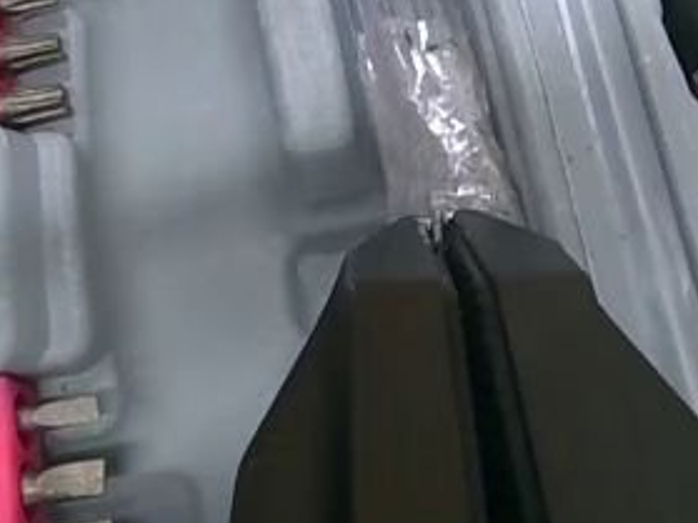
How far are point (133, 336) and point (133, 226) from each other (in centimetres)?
1.3

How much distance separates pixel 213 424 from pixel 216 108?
0.125 feet

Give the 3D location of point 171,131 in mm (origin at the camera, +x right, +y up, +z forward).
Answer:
(-22, 16, 121)

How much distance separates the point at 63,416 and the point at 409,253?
1.82 inches

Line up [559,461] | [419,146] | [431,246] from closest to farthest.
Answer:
[559,461], [431,246], [419,146]

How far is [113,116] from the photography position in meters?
0.122

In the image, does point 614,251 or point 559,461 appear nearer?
point 559,461

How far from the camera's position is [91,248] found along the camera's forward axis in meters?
0.117

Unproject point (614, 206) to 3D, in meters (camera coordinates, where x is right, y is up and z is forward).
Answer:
(0.029, 0.006, 0.107)

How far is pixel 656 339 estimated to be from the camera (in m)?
0.104

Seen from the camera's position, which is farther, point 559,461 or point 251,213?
point 251,213

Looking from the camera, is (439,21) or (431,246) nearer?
(431,246)

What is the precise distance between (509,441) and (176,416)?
55 millimetres

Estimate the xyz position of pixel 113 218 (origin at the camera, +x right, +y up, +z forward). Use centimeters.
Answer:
(-2.8, 0.5, 11.8)

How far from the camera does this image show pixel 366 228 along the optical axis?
11.6cm

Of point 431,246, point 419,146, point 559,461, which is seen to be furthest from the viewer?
point 419,146

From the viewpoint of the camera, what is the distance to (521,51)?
0.112 m

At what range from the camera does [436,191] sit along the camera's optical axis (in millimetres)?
113

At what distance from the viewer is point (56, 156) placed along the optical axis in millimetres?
117

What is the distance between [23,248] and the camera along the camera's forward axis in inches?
4.46

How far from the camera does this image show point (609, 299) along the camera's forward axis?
0.342 feet
